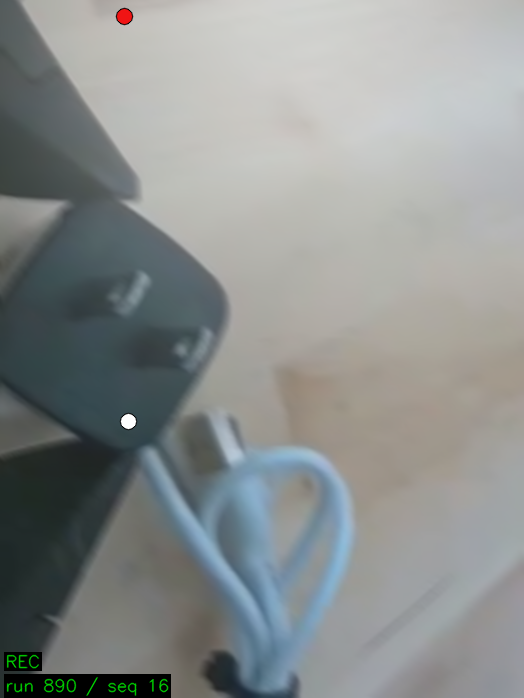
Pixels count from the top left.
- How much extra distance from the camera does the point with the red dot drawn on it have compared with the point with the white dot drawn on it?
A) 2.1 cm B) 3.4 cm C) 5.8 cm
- B
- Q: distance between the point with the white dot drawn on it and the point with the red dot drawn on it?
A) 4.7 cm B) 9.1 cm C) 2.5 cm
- B
